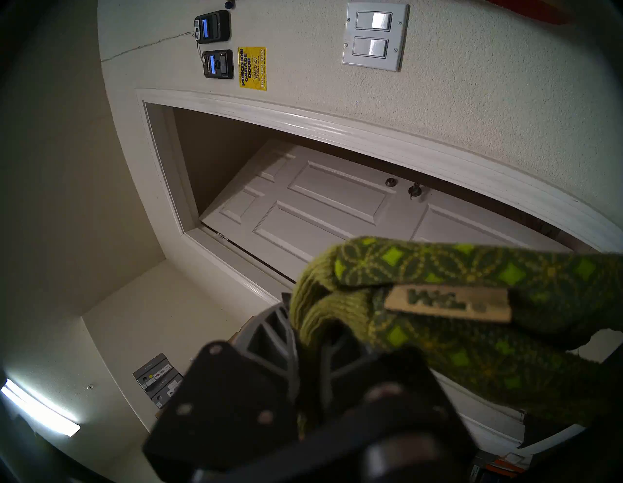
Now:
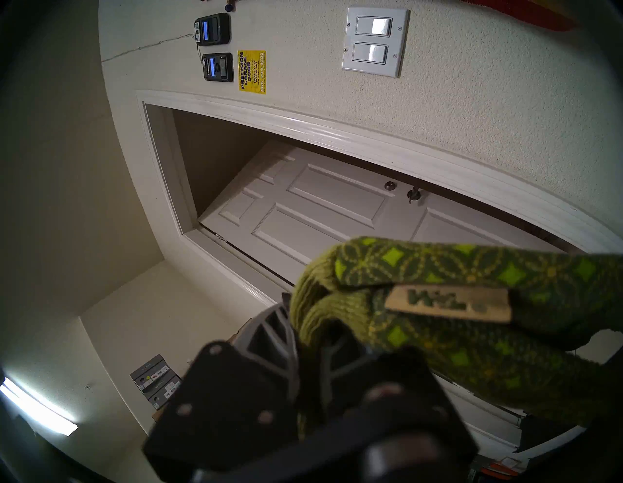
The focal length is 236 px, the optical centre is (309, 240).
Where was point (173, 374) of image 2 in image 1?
[175, 372]
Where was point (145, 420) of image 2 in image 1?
[148, 420]
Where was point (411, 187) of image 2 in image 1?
[412, 183]
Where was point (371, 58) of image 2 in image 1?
[371, 52]
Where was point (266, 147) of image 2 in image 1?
[267, 145]
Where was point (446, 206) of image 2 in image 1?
[448, 202]
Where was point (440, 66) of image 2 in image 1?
[440, 60]
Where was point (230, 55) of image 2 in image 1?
[230, 51]
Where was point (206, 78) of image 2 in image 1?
[207, 75]
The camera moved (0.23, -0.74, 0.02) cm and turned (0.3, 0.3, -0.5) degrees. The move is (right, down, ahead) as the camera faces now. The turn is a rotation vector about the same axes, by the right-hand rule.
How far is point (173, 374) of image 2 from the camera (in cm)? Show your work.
In image 1: (175, 372)
Lens distortion: too large to triangulate
Estimated depth ≈ 116.4 cm
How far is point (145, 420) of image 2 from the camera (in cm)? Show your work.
In image 1: (148, 420)
Lens distortion: too large to triangulate
Estimated depth ≈ 115.0 cm
